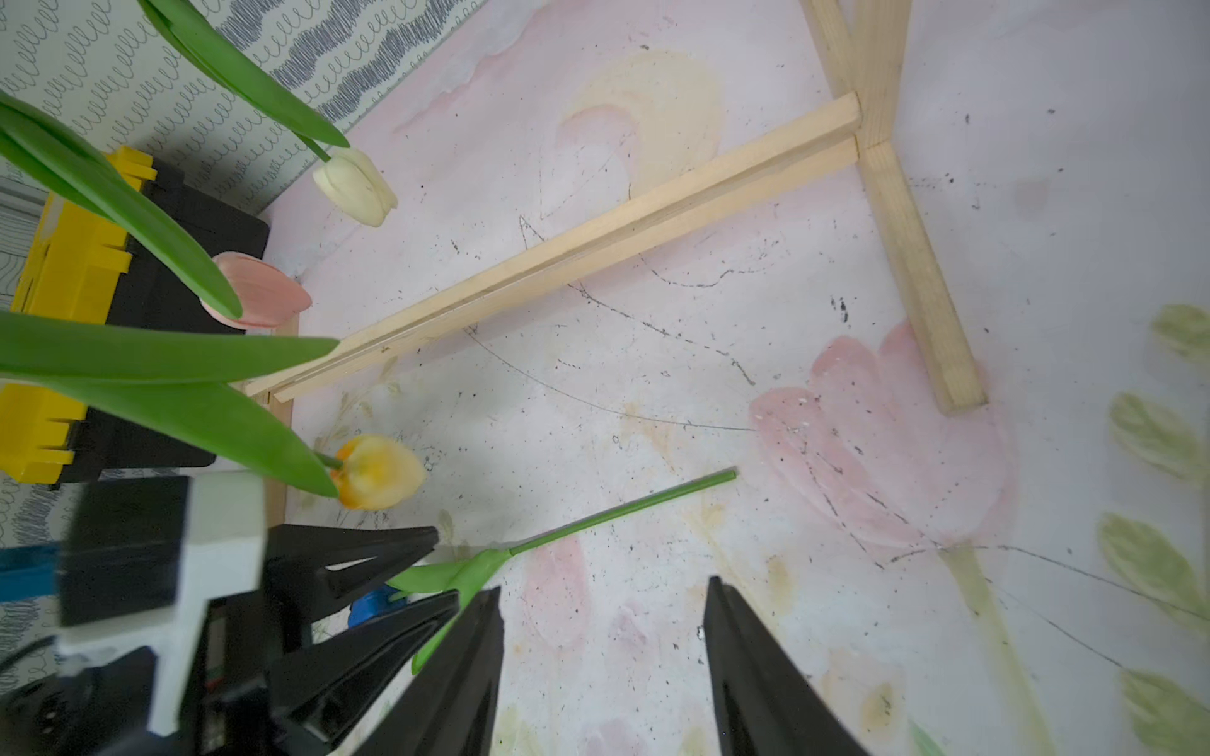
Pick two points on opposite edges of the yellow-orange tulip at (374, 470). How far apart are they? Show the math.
Real size ≈ 3.6 cm
Opposite edges: (358, 436), (392, 506)
Size in pixels = √((392 − 358)² + (506 − 436)²) = 78 px
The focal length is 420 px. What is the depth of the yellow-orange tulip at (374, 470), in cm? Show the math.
Distance from the camera = focal length × real size ÷ size in pixels = 420 × 3.6 ÷ 78 = 19.4 cm
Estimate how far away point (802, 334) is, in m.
0.231
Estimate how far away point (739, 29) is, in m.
0.288
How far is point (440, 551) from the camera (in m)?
0.333
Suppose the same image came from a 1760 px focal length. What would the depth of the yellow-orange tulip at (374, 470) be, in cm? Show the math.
Distance from the camera = focal length × real size ÷ size in pixels = 1760 × 3.6 ÷ 78 = 81.2 cm
